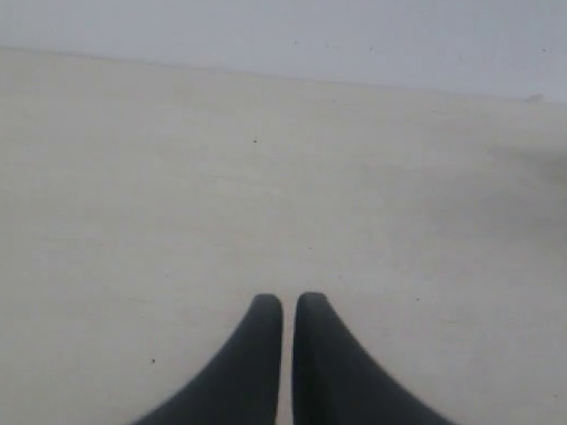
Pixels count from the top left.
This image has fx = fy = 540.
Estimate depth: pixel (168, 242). Pixel (168, 242) sits 40 centimeters from the camera.
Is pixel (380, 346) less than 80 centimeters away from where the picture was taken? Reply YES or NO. YES.
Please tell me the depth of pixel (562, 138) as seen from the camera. The distance between the camera and pixel (562, 138) comes out to 62 centimeters.
